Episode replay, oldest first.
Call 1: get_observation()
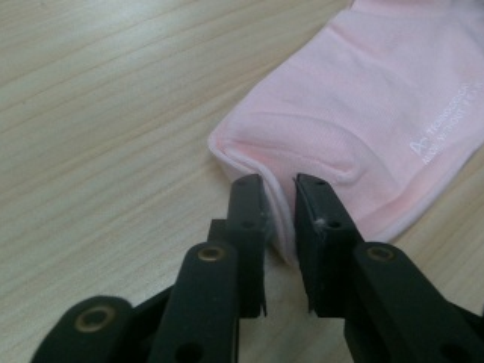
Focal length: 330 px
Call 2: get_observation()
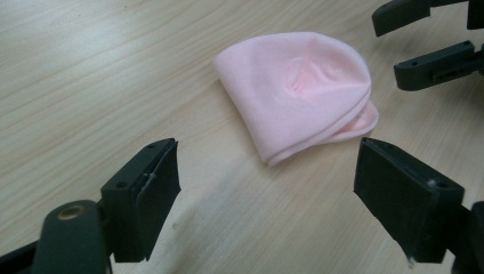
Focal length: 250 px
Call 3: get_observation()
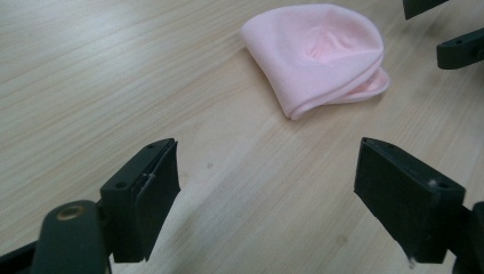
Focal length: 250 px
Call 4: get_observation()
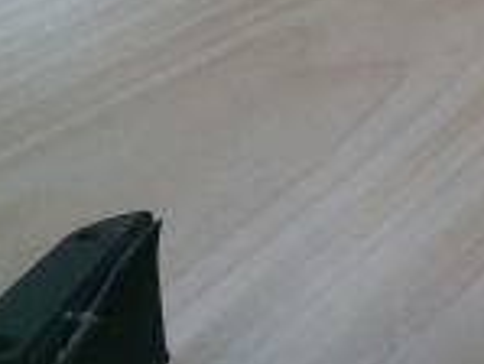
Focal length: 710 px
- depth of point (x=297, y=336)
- ~0.128 meters.
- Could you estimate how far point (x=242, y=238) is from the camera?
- ~0.138 meters.
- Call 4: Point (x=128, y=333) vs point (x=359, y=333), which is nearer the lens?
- Point (x=128, y=333).
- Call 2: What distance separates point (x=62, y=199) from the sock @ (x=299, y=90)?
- ~0.158 meters.
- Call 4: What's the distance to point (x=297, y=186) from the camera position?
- ~0.145 meters.
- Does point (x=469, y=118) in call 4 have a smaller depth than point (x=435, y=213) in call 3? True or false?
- False.
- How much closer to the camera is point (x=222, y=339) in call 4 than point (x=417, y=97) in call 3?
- 0.072 meters.
